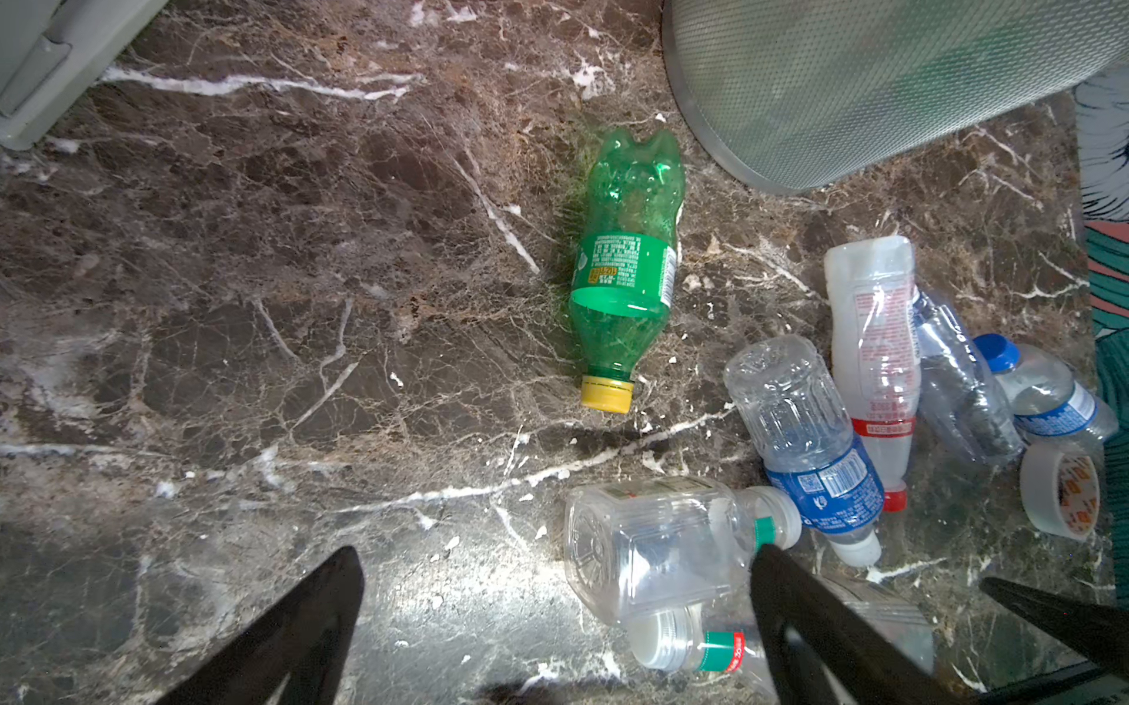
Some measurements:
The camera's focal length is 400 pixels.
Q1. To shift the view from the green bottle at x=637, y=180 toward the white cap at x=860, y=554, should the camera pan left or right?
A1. right

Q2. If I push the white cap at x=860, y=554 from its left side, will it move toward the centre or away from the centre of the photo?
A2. away from the centre

